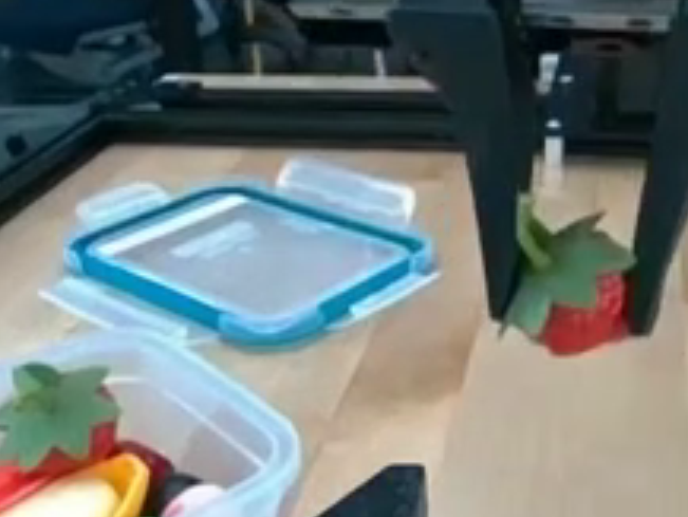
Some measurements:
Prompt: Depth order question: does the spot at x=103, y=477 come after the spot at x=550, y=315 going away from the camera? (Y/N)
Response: Y.

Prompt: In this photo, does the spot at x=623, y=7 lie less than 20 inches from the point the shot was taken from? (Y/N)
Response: Y.

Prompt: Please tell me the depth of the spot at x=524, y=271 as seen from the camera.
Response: 9.9 inches.

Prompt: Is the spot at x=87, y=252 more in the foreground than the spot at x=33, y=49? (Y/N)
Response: Y.

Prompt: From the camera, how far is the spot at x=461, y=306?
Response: 19.1 inches.

